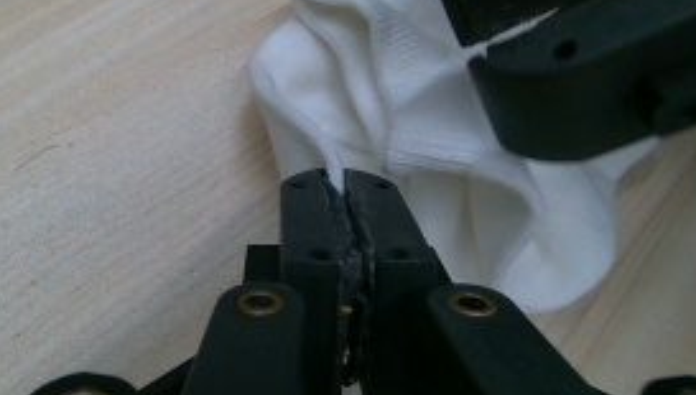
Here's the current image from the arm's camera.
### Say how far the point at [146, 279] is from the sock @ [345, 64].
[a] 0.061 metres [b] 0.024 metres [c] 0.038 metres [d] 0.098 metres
[a] 0.061 metres

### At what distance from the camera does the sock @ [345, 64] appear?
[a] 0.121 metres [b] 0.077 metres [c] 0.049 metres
[a] 0.121 metres

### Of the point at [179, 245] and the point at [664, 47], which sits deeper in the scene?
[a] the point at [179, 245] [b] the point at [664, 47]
[a] the point at [179, 245]

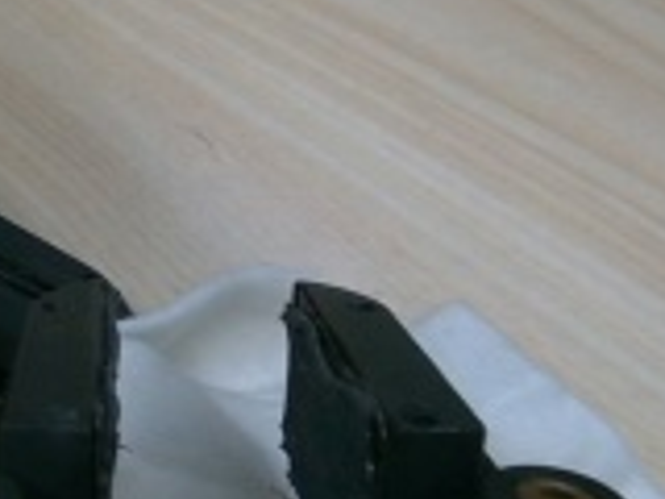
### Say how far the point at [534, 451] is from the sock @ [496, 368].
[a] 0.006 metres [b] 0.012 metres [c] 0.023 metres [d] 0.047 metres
[c] 0.023 metres

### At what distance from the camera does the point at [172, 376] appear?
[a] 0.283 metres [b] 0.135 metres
[b] 0.135 metres

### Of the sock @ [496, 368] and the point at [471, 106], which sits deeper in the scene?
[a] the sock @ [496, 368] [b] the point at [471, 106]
[b] the point at [471, 106]

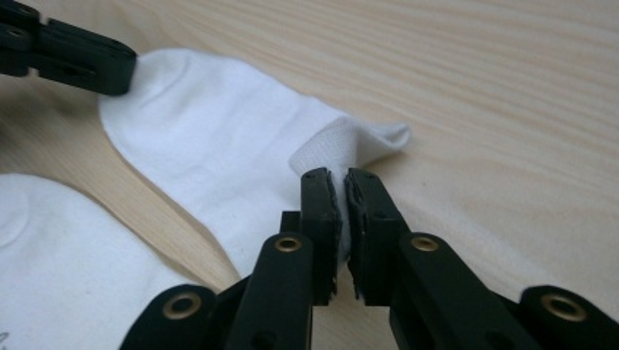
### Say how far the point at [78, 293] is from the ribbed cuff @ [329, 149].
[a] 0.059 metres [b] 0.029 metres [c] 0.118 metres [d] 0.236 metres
[c] 0.118 metres

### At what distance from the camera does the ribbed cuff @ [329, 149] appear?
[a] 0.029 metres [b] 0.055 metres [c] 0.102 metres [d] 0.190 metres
[c] 0.102 metres

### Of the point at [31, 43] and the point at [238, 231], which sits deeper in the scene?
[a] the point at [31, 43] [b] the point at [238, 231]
[a] the point at [31, 43]

